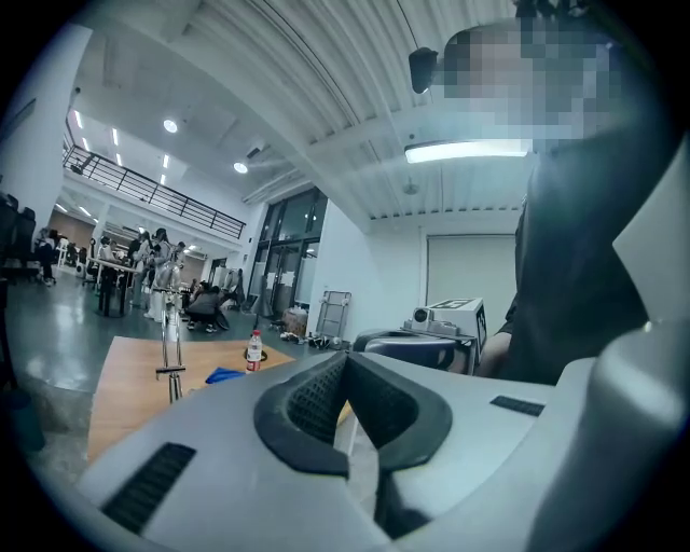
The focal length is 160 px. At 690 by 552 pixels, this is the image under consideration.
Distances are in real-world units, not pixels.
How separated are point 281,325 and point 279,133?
12.225ft

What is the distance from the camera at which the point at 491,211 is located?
215.2cm

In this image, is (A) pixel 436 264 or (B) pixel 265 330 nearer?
(A) pixel 436 264

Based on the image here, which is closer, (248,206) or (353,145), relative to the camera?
(353,145)

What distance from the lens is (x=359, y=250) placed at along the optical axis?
10.927 ft

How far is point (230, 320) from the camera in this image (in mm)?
3299

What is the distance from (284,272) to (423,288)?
4.009 metres

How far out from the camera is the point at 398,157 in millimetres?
1640

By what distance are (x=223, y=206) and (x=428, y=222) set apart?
268.45 inches

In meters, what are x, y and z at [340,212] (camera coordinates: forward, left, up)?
(3.757, 0.156, 1.484)

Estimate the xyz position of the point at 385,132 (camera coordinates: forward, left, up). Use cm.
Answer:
(127.8, -38.1, 140.7)

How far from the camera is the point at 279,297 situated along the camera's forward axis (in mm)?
4754

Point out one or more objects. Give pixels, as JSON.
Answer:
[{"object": "lamp", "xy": [170, 370]}]

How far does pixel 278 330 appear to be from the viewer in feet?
11.751

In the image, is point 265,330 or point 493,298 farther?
point 265,330

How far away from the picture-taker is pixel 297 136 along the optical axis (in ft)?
4.541

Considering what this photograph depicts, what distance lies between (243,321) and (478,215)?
541.0cm

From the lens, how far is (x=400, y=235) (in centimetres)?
296.9
